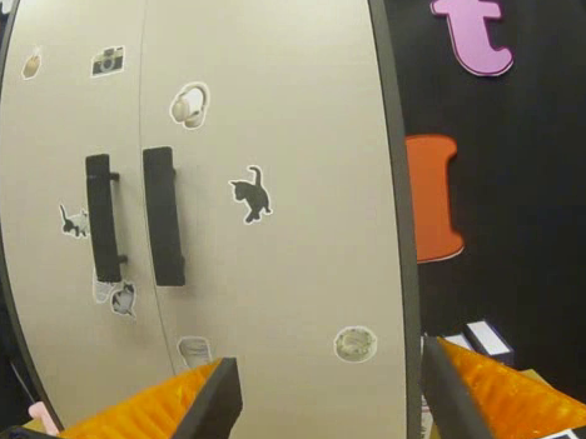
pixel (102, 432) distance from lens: 91 millimetres
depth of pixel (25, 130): 443 millimetres
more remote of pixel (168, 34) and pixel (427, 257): Pixel (427, 257)
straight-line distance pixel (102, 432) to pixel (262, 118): 364 millimetres
